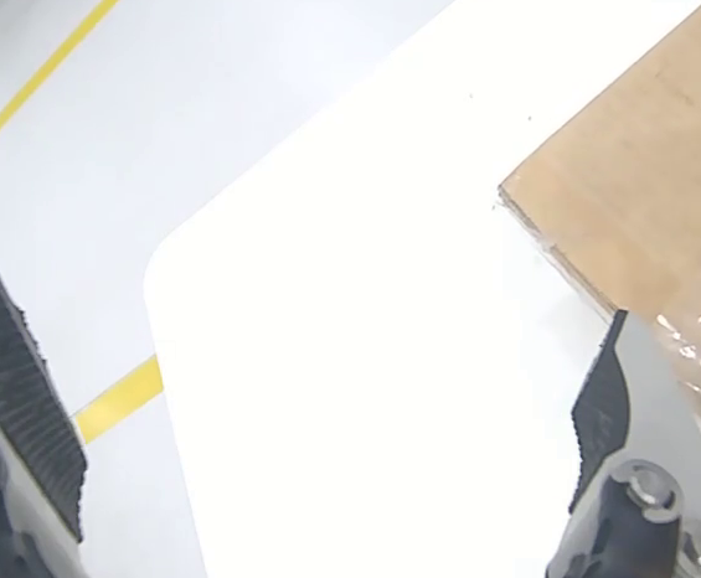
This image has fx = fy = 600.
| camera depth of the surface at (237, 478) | 0.48 m. |
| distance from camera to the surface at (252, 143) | 1.48 m. |
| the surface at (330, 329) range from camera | 0.47 m. |
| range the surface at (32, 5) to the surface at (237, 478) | 2.64 m. |
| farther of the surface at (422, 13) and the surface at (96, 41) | The surface at (96, 41). |
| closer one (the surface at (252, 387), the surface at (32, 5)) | The surface at (252, 387). |
